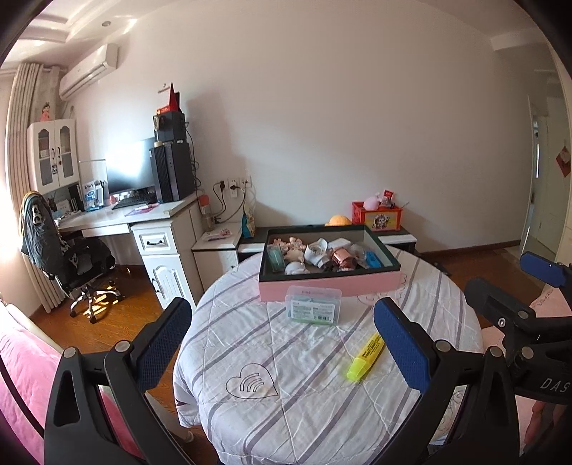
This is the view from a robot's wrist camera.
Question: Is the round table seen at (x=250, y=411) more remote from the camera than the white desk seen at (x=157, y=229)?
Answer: No.

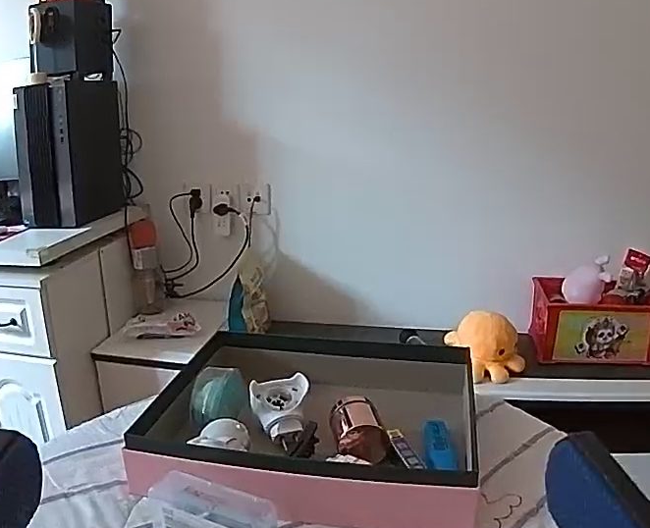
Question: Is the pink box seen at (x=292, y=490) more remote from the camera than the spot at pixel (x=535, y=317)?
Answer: No.

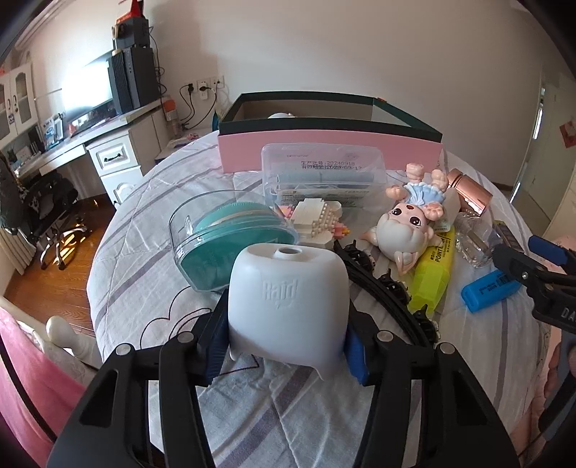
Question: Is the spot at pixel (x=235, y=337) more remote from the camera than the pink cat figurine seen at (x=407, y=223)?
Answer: No.

